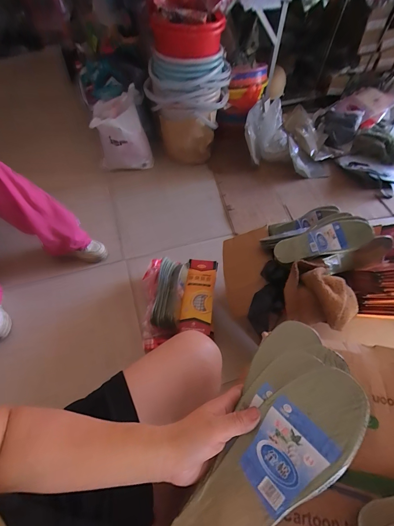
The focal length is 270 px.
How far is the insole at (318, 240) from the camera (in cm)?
68.8
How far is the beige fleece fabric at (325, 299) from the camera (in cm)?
62.3
